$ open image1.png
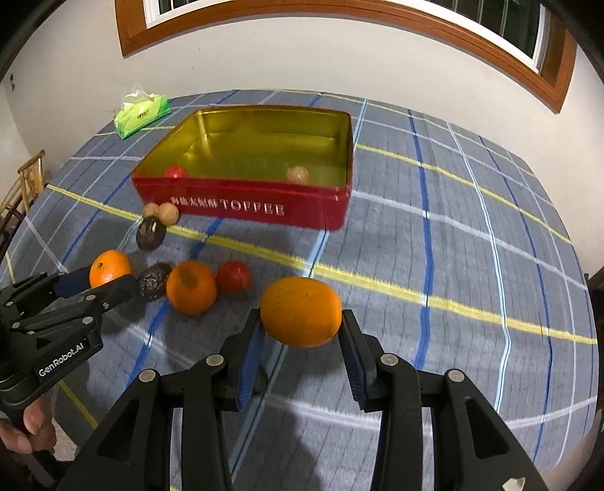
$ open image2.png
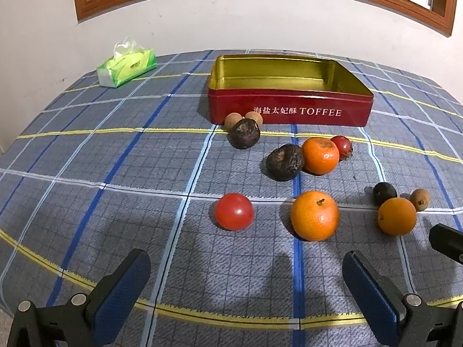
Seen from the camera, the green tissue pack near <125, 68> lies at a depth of 0.42 m.
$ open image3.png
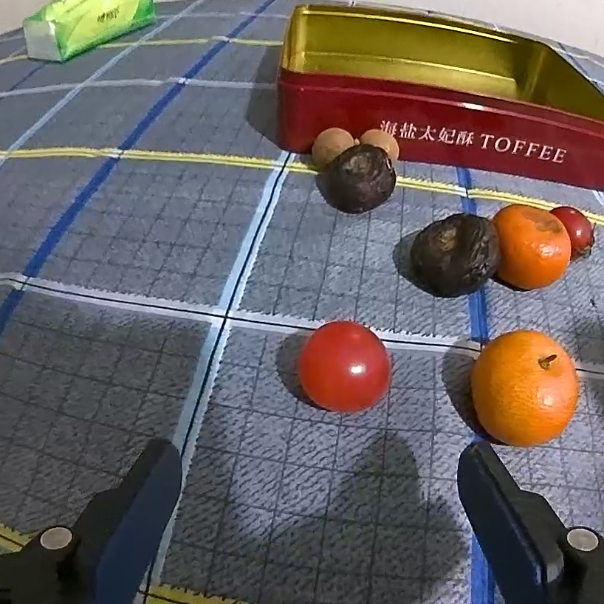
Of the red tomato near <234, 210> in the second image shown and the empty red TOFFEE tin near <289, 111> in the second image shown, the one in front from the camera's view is the red tomato.
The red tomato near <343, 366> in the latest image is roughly 0.03 m across.
